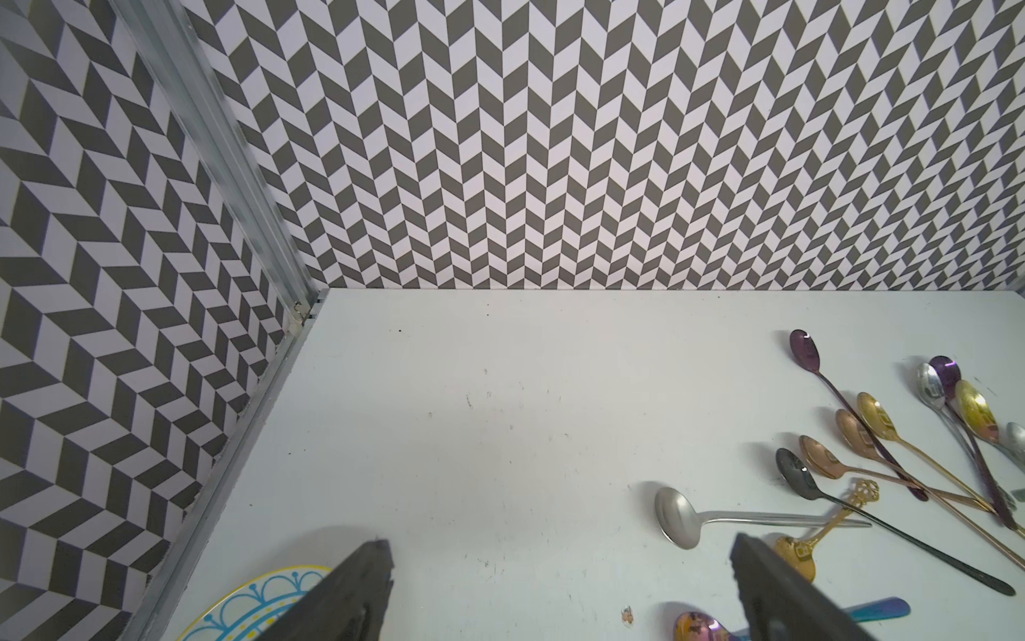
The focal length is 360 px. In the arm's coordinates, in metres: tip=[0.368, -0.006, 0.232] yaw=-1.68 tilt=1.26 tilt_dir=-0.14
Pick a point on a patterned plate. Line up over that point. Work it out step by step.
Patterned plate: pixel (251, 608)
Spot straight below the gripper: below the picture
Error right in the picture ≈ -0.196 m
Error up in the picture ≈ 0.026 m
Picture right, in the arm's axes = (cos(yaw), sin(yaw)) = (cos(-1.68), sin(-1.68)) = (-0.109, -0.994)
Picture up, in the arm's axes = (-sin(yaw), cos(yaw)) = (0.994, -0.109)
Move = error right * picture right + error up * picture up = -0.196 * (-0.109, -0.994) + 0.026 * (0.994, -0.109) = (0.047, 0.192) m
Goal = tip + move = (0.368, -0.006) + (0.047, 0.192) = (0.415, 0.186) m
Distance to move = sqrt(0.047^2 + 0.192^2) = 0.198 m
Lined up already (within 0.02 m)? 0.198 >= 0.02, so no
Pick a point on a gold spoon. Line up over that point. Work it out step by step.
Gold spoon: pixel (856, 437)
Spot straight below the gripper: below the picture
Error right in the picture ≈ 0.353 m
Error up in the picture ≈ 0.172 m
Picture right, in the arm's axes = (cos(yaw), sin(yaw)) = (cos(-1.68), sin(-1.68)) = (-0.109, -0.994)
Picture up, in the arm's axes = (-sin(yaw), cos(yaw)) = (0.994, -0.109)
Move = error right * picture right + error up * picture up = 0.353 * (-0.109, -0.994) + 0.172 * (0.994, -0.109) = (0.132, -0.370) m
Goal = tip + move = (0.368, -0.006) + (0.132, -0.370) = (0.500, -0.376) m
Distance to move = sqrt(0.132^2 + (-0.370)^2) = 0.393 m
Lined up already (within 0.02 m)? 0.393 >= 0.02, so no
